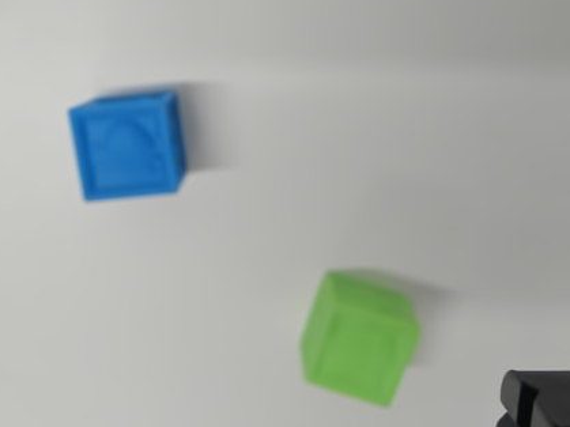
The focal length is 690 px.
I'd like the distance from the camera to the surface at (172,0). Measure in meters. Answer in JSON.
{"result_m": 0.406}
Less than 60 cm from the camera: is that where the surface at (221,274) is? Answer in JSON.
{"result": true}
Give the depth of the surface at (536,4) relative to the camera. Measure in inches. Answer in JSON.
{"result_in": 16.3}
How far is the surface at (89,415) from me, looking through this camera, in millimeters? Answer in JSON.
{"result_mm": 473}
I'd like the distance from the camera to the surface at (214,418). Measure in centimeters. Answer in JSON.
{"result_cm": 47.5}
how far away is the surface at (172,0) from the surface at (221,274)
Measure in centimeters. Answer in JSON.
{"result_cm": 17.4}
